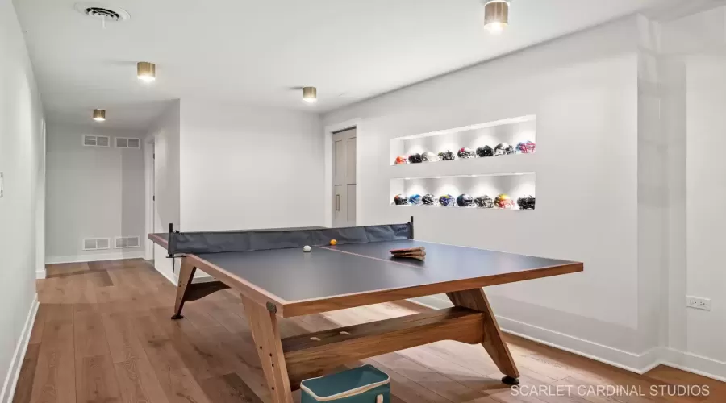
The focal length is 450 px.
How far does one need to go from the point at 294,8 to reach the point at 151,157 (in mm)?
5568

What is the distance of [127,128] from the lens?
7.45 metres

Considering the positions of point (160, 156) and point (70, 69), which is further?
point (160, 156)

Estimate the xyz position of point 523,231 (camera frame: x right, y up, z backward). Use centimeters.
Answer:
(124, -23, -349)

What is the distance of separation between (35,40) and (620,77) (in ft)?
13.2

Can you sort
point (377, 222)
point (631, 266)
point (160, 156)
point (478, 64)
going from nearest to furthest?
point (631, 266) < point (478, 64) < point (377, 222) < point (160, 156)

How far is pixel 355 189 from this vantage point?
18.6 ft

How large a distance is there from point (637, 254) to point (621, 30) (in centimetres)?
142

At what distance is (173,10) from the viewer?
272cm

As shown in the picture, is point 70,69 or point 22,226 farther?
point 70,69

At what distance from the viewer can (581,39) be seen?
3.11m

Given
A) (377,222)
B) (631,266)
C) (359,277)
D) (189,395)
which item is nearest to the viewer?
(359,277)

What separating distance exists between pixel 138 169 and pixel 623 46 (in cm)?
731

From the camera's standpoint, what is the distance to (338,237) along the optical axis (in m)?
3.31

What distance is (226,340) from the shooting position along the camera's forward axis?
3.35 metres

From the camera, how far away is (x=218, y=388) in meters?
2.51

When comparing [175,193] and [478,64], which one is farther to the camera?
[175,193]

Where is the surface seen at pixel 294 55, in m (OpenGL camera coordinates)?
(-0.55, 1.16, -3.58)

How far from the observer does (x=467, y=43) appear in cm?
331

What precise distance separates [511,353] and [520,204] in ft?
3.74

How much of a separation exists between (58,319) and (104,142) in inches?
174

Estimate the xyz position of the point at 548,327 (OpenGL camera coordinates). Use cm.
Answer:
(136, -93, -331)

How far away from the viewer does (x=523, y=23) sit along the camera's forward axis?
2.94m
